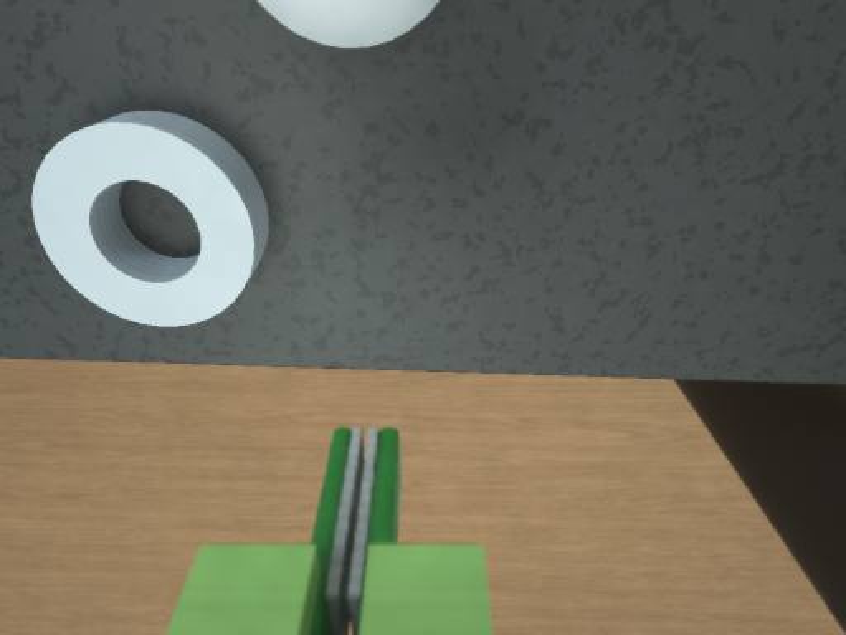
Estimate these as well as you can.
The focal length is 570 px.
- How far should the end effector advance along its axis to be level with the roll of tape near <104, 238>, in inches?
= 3.6
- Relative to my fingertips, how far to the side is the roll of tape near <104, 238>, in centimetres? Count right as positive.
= -8.9
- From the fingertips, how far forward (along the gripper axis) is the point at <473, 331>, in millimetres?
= 106
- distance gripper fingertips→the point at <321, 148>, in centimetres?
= 11.2
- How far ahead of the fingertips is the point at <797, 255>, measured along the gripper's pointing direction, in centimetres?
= 10.8
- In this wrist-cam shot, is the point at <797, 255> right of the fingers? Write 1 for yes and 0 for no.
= 1
